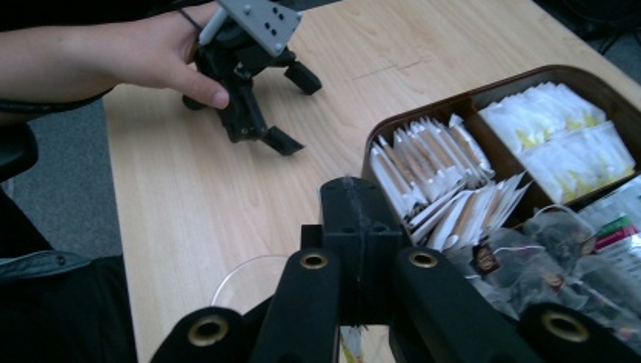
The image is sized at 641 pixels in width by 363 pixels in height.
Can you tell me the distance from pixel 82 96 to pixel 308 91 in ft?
0.751

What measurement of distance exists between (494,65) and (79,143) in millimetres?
1312

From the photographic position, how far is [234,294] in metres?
0.277

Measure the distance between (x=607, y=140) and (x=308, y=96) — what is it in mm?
306

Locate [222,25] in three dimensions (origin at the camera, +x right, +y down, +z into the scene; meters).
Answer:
(-0.082, -0.129, 0.275)

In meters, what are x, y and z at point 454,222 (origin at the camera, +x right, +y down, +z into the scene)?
(0.104, 0.032, 0.259)

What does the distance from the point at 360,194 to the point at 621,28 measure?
1.965 m

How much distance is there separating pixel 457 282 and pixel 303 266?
1.23 inches

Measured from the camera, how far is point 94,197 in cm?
106.6

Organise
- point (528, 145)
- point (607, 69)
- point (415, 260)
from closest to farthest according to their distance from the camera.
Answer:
1. point (415, 260)
2. point (528, 145)
3. point (607, 69)

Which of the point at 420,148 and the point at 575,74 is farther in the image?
the point at 575,74

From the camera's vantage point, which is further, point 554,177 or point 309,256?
point 554,177

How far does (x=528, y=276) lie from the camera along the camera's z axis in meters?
0.224

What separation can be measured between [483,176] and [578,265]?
0.305ft

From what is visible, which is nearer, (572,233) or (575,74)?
(572,233)

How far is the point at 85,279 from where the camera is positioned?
36.2 centimetres

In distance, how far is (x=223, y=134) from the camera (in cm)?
36.6

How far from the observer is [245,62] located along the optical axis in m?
0.292

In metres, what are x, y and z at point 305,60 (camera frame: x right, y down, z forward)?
(-0.020, -0.154, 0.425)

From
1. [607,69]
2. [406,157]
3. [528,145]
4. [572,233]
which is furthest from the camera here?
[607,69]

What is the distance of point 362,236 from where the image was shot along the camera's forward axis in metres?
0.082

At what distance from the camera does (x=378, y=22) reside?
464mm

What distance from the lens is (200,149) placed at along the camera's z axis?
1.168 ft
